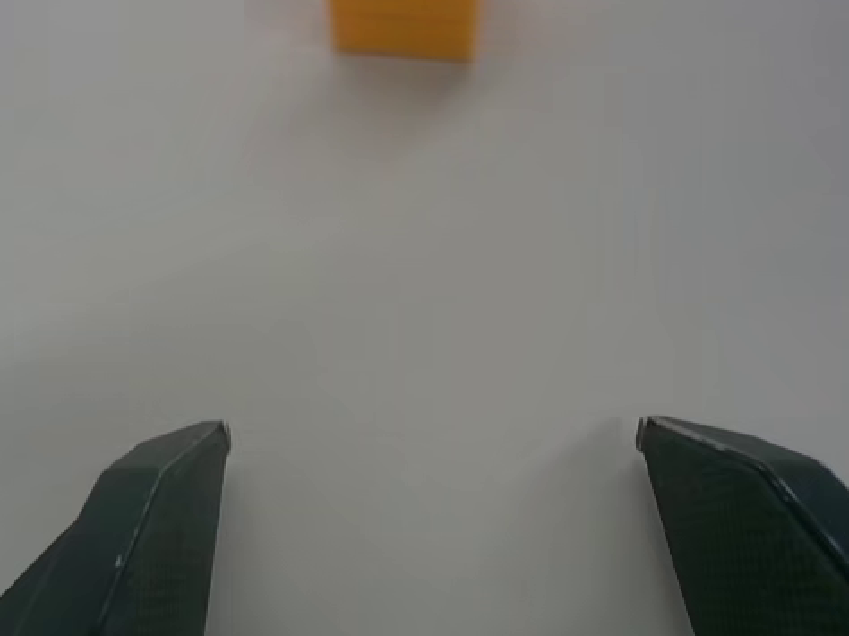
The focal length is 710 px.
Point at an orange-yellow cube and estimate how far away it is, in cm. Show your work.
Location: (402, 6)
Edges: (328, 11), (479, 11)
Apparent span = 479 - 328 = 151 px
Physical span ≈ 3.1 cm
Distance = focal length · physical span / apparent span = 710 · 3.1 / 151 = 14.6 cm
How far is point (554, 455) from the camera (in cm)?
10.6
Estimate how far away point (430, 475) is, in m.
0.11
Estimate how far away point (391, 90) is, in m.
0.14
